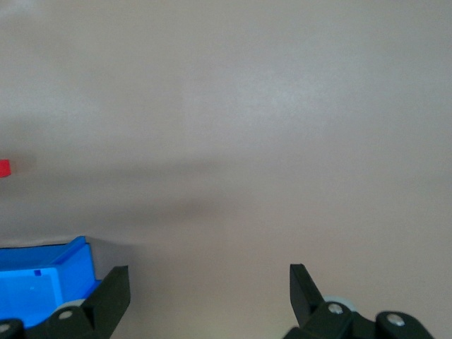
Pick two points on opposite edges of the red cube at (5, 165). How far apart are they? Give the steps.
True size ≈ 3.9 cm
Endpoints: (5, 159), (5, 176)
Size in pixels = 176 − 159 = 17 px
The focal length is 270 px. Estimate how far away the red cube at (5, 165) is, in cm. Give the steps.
Distance = focal length × true size ÷ size in pixels = 270 × 3.9 ÷ 17 = 61.9 cm
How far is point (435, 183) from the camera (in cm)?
59.4
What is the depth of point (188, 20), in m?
0.55
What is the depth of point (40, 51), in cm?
57.0
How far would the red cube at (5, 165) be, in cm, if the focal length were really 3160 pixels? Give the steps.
Distance = focal length × true size ÷ size in pixels = 3160 × 3.9 ÷ 17 = 724.9 cm
